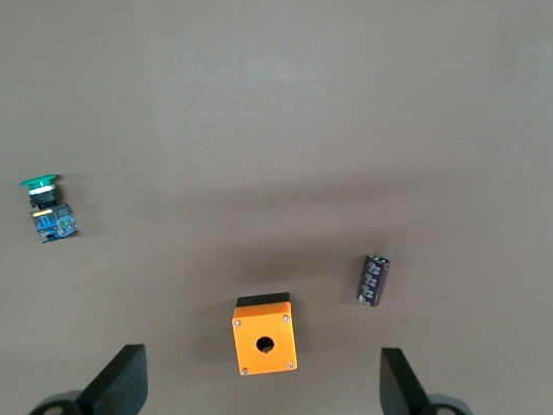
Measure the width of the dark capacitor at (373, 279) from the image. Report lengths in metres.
Approximately 0.034 metres.

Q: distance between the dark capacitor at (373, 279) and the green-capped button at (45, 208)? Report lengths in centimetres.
About 41.5 centimetres.

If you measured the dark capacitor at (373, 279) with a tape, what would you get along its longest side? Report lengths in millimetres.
About 69 millimetres, I think.

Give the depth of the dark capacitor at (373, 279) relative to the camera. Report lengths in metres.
About 0.517 metres from the camera.

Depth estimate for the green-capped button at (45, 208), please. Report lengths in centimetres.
Somewhere near 47.9 centimetres.

